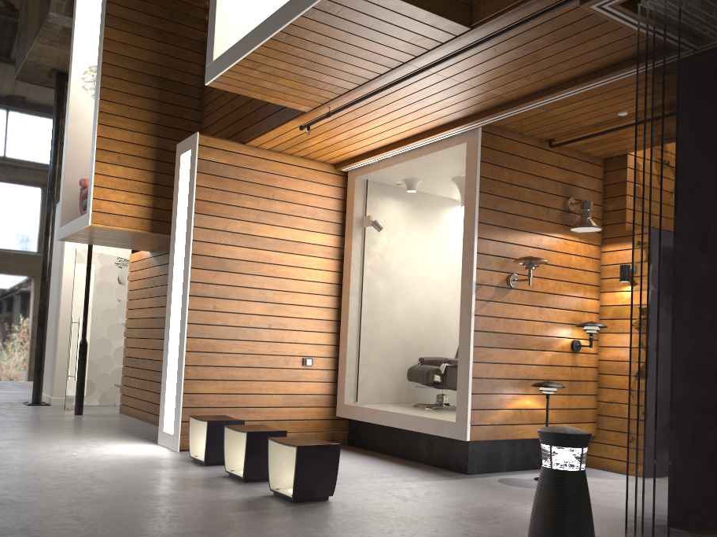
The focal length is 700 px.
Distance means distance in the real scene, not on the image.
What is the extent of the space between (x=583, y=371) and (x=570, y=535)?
3.56 metres

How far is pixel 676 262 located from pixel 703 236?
0.28 metres

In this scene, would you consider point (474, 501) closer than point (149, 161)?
Yes

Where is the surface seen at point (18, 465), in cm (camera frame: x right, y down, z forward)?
(-268, 156, 536)

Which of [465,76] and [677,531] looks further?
[465,76]

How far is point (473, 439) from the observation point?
5.85 metres

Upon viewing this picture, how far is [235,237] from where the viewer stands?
6972 millimetres

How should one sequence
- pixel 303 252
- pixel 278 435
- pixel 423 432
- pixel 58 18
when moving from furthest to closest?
1. pixel 58 18
2. pixel 303 252
3. pixel 423 432
4. pixel 278 435

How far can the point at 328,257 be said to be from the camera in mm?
7586

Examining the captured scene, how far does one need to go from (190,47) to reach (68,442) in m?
4.56

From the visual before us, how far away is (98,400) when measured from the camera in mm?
10265

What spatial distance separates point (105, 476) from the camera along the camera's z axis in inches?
202

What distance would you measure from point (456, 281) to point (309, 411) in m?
2.43

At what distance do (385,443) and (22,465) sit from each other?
11.0ft

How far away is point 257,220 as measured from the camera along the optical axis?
7129 mm

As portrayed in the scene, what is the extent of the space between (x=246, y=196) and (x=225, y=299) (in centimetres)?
106

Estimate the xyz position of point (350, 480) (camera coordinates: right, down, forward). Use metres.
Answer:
(-0.06, 1.69, 5.47)

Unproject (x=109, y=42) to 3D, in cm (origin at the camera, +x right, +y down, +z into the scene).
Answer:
(-268, -243, 758)

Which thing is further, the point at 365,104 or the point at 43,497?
the point at 365,104

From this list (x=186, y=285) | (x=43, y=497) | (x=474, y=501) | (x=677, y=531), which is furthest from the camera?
(x=186, y=285)

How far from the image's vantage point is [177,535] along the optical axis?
143 inches

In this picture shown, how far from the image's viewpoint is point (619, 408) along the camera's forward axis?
6616mm

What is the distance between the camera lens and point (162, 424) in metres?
6.85
